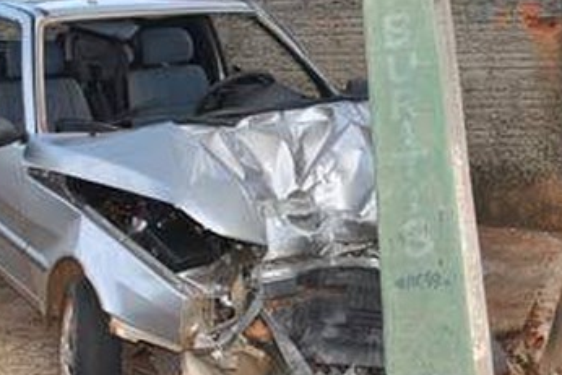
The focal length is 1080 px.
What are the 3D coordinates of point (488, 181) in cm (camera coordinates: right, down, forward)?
(138, -4, 717)

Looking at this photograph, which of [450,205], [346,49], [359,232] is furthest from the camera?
[346,49]

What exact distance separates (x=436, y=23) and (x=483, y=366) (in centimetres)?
131

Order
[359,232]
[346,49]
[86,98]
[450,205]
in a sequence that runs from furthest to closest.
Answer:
1. [346,49]
2. [86,98]
3. [359,232]
4. [450,205]

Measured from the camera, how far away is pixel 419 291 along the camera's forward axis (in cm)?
396

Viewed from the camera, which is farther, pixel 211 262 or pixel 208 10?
pixel 208 10

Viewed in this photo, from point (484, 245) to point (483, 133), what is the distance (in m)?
0.82

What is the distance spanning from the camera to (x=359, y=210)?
191 inches

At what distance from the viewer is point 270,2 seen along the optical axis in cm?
785

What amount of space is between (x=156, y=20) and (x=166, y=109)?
62cm

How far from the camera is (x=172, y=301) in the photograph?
164 inches

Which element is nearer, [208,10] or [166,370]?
[166,370]

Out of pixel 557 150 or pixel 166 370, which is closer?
pixel 166 370

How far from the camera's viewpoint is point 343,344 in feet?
14.4

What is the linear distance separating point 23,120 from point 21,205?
1.57ft

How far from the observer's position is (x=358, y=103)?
569 centimetres

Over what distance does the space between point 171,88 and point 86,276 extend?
1.78m

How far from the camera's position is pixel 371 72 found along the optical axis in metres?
4.07

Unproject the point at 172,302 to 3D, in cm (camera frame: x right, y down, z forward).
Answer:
(-41, 44, 416)

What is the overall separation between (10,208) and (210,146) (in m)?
1.22

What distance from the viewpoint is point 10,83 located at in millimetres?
5935

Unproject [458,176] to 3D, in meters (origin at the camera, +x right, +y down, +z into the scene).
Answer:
(0.67, -0.04, 4.08)

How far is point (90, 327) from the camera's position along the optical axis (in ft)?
14.9
